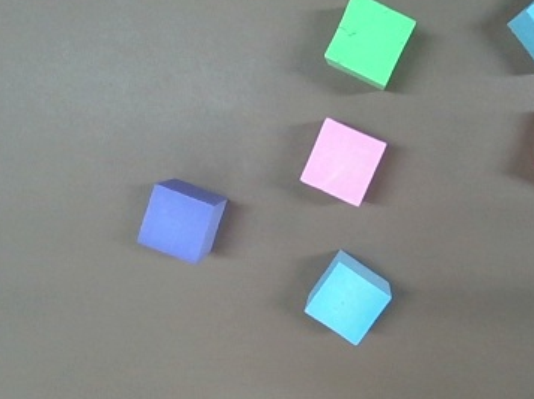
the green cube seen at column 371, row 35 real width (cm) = 5.9
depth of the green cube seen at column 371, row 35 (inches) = 19.6
